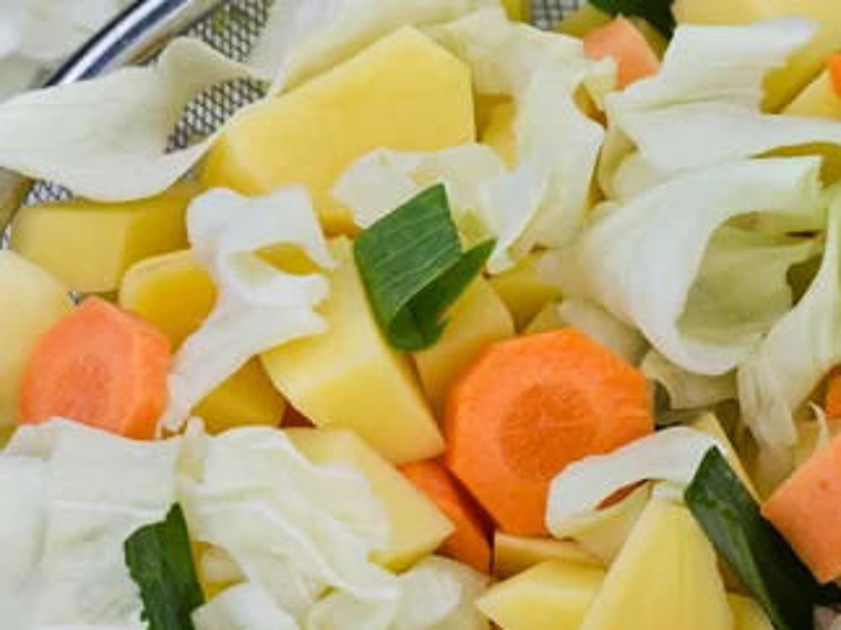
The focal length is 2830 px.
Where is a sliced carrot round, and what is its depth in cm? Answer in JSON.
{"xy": [537, 420], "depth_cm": 41.9}
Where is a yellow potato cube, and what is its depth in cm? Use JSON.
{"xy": [347, 121], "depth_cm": 44.1}
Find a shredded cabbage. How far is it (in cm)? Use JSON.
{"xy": [287, 574], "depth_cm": 40.5}
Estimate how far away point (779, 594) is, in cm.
41.0
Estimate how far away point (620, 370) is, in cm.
42.4
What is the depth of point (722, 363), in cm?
42.9
